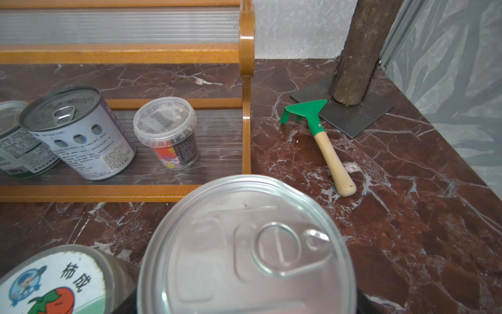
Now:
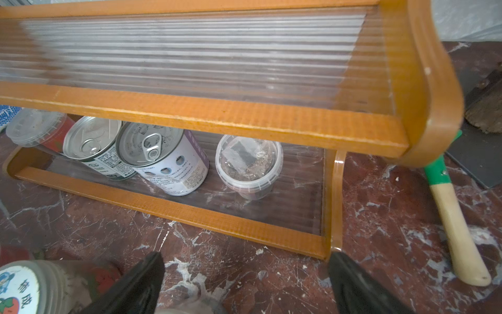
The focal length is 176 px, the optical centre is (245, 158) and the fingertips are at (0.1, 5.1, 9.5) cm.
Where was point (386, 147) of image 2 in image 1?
[228, 53]
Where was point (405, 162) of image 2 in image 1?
[242, 66]
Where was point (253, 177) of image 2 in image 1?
[168, 131]
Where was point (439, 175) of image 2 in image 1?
[316, 127]
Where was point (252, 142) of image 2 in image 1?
[169, 110]
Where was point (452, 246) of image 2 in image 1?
[332, 172]
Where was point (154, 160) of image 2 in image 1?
[64, 123]
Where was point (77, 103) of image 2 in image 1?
out of view
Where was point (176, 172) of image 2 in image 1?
[93, 142]
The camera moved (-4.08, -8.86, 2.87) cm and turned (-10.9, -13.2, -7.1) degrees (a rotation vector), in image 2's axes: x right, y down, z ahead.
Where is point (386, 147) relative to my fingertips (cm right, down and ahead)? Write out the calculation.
Same point in image 1: (228, 53)
Lens distortion: small, but non-square pixels can throw off triangulation
Estimated depth: about 8.3 cm
Right of the camera = (x - centre x) * depth / focal length = (386 - 245) * 8.3 / 176 = 6.6 cm
Down from the camera = (y - centre y) * depth / focal length = (147 - 158) * 8.3 / 176 = -0.5 cm
Offset = (right, down, depth) - fingertips = (6.6, -0.5, 8.3) - (0.1, 5.1, 9.5) = (6.5, -5.6, -1.2) cm
Between the fingers? no
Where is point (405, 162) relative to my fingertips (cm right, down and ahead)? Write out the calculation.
Same point in image 1: (242, 66)
Lens distortion: small, but non-square pixels can throw off triangulation
Estimated depth: about 8.5 cm
Right of the camera = (x - centre x) * depth / focal length = (405 - 245) * 8.5 / 176 = 7.7 cm
Down from the camera = (y - centre y) * depth / focal length = (162 - 158) * 8.5 / 176 = 0.2 cm
Offset = (right, down, depth) - fingertips = (7.7, 0.2, 8.5) - (0.1, 5.1, 9.5) = (7.6, -4.9, -1.0) cm
Between the fingers? no
